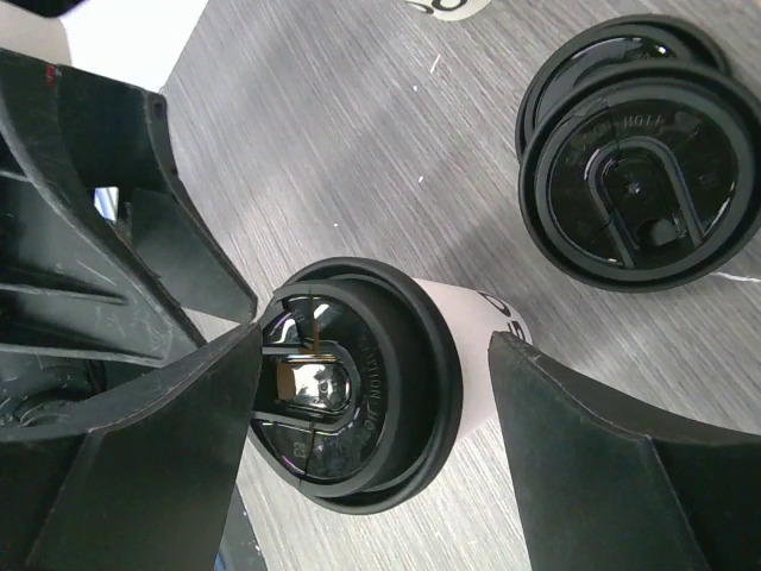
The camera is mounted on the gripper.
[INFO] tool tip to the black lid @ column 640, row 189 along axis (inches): 2.2
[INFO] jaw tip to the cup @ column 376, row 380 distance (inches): 0.5
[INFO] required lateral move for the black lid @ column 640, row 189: right
